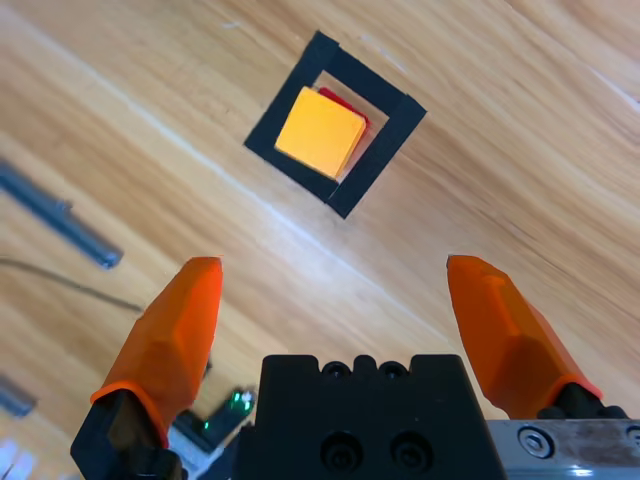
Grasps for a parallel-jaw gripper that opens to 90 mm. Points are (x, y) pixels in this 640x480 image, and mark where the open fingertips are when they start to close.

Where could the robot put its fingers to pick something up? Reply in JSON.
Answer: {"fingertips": [[282, 115], [368, 160]]}

